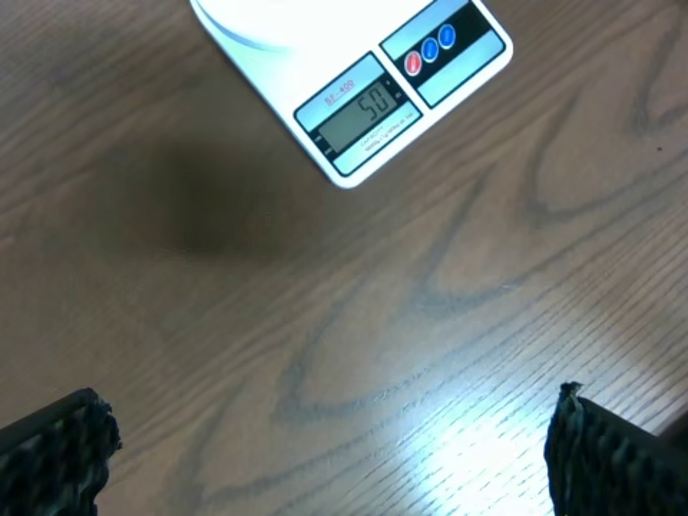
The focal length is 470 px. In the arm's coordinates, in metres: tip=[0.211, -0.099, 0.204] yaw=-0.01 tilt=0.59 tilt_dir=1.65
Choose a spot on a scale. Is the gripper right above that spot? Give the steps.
Scale: pixel (363, 66)
Where the gripper would land: (348, 352)
Error right in the image ≈ 0.008 m
Error up in the image ≈ 0.185 m
Image right, in the arm's axes = (cos(yaw), sin(yaw)) = (cos(-0.01), sin(-0.01)) = (1.000, -0.010)
Image up, in the arm's axes = (-sin(yaw), cos(yaw)) = (0.010, 1.000)
Move = error right × image right + error up × image up = 0.008 × (1.000, -0.010) + 0.185 × (0.010, 1.000) = (0.010, 0.185) m
Target = tip + move = (0.211, -0.099) + (0.010, 0.185) = (0.221, 0.086) m
Distance to move = √(0.010² + 0.185²) = 0.185 m
Lined up (within 0.02 m)? 0.185 ≥ 0.02, so no
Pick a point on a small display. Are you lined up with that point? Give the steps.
Small display: pixel (373, 105)
Where the gripper would land: (348, 352)
Error right in the image ≈ 0.015 m
Error up in the image ≈ 0.160 m
Image right, in the arm's axes = (cos(yaw), sin(yaw)) = (cos(-0.01), sin(-0.01)) = (1.000, -0.010)
Image up, in the arm's axes = (-sin(yaw), cos(yaw)) = (0.010, 1.000)
Move = error right × image right + error up × image up = 0.015 × (1.000, -0.010) + 0.160 × (0.010, 1.000) = (0.017, 0.160) m
Target = tip + move = (0.211, -0.099) + (0.017, 0.160) = (0.228, 0.061) m
Distance to move = √(0.017² + 0.160²) = 0.161 m
Lined up (within 0.02 m)? 0.161 ≥ 0.02, so no
